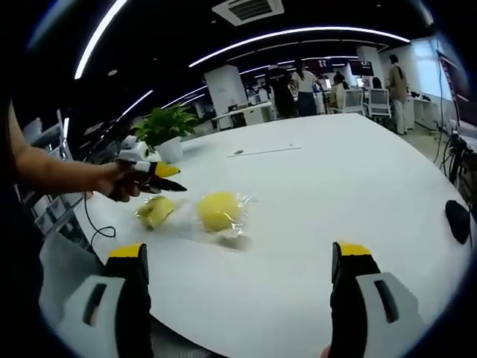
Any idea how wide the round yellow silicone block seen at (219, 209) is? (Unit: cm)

Best guess: 7.6 cm.

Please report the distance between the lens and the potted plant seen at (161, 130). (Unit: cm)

Estimated at 73.9 cm.

